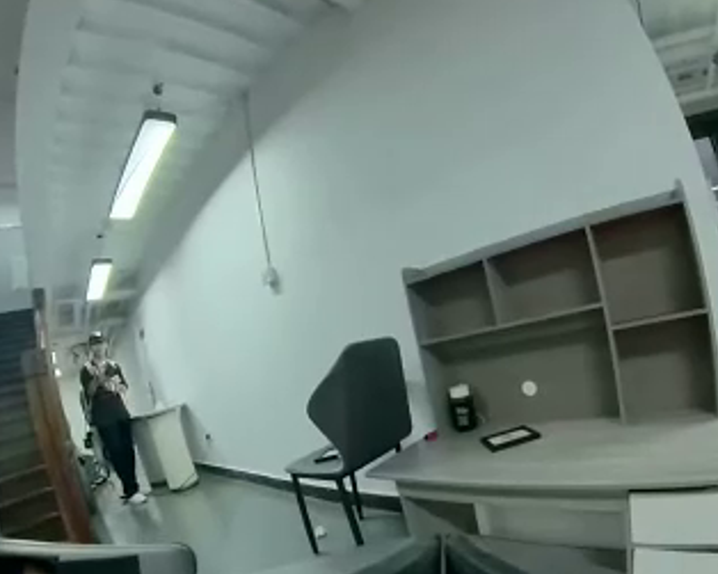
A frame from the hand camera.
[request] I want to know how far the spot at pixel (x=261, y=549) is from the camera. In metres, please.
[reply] 1.36 m
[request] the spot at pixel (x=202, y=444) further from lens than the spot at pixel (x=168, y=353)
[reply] No
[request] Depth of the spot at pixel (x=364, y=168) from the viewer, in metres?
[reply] 1.54 m
